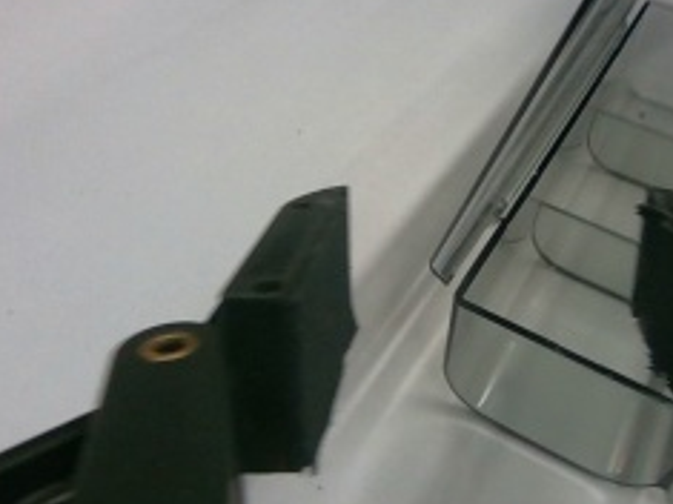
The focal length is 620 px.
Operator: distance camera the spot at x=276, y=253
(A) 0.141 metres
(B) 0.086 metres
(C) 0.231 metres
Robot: B
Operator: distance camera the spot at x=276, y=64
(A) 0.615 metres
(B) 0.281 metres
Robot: B
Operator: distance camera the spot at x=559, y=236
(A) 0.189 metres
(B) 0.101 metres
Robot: A
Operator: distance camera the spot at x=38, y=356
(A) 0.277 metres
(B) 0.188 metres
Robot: B
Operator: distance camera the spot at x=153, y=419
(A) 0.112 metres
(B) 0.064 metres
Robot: B
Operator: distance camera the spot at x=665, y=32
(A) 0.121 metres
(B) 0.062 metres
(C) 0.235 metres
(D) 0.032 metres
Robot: C
